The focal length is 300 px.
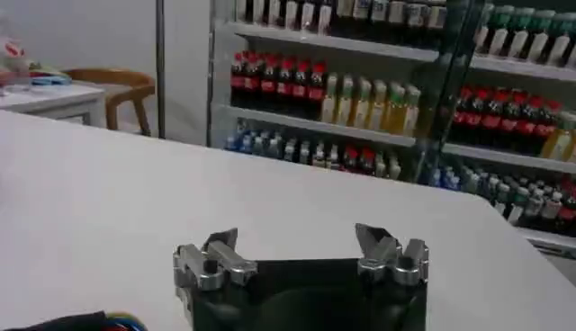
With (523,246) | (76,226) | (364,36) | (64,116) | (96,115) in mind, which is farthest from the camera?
(364,36)

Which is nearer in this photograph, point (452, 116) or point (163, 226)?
point (163, 226)

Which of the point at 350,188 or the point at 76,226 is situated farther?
the point at 350,188

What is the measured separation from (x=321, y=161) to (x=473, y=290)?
104.9cm

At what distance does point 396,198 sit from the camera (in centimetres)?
56.2

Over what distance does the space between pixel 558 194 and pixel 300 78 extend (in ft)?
4.091

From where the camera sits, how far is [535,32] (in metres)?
1.131

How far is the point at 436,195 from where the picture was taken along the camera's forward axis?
59.5 cm

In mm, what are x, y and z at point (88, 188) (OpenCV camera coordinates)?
(-310, 26, 450)

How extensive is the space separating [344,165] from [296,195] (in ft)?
2.949

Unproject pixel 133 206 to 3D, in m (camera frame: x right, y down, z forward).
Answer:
(-0.225, 0.050, 0.422)

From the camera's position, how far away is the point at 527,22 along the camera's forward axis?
3.640 feet

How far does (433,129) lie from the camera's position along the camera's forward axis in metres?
1.180

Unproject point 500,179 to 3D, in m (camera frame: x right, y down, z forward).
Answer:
(0.978, 0.038, 1.379)

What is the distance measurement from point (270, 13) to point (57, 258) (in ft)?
3.931

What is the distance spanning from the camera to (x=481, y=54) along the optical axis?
1.120m

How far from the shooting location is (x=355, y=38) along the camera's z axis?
1234 mm

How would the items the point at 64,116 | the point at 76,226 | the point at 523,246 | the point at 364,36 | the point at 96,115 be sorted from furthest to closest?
1. the point at 364,36
2. the point at 96,115
3. the point at 64,116
4. the point at 523,246
5. the point at 76,226

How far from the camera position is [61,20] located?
1.962 m

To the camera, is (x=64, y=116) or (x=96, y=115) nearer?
(x=64, y=116)

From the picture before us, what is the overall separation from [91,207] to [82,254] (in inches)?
4.05

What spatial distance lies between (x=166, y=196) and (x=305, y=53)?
4.295 ft

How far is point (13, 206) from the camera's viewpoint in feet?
1.269
